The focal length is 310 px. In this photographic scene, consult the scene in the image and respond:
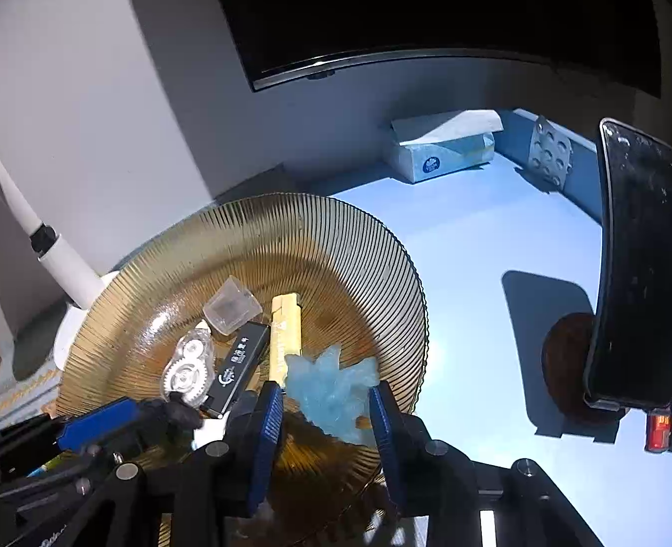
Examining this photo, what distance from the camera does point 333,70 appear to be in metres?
0.233

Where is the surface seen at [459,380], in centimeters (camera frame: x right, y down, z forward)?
(8.3, 6.9, 18.3)

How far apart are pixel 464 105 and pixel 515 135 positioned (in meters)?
0.096

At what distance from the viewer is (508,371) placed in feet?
0.585

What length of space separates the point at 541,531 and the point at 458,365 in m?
0.156

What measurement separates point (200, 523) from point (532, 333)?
0.758 feet

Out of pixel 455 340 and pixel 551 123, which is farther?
pixel 551 123

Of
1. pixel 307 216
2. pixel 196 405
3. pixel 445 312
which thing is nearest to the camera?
pixel 196 405

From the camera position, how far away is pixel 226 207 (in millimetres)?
257

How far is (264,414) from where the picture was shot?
0.089m

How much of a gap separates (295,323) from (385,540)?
0.161 m

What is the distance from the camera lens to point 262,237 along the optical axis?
0.892 feet

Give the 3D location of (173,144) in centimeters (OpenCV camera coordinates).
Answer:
(-19.1, -16.1, 31.0)

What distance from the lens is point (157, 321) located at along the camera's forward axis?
24.9cm

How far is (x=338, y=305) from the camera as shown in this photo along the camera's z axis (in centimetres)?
24.3

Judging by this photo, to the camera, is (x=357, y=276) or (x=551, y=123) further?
(x=551, y=123)

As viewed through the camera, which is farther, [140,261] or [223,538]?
[140,261]

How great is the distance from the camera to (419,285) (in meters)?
0.151

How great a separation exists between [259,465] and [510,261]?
26.0 centimetres

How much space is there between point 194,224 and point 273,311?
4.43 inches

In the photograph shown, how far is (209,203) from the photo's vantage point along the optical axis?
0.377 m

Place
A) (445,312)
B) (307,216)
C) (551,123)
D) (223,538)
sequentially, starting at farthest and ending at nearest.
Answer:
1. (551,123)
2. (307,216)
3. (445,312)
4. (223,538)

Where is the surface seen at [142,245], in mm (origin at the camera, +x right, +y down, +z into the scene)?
(-269, -47, 371)
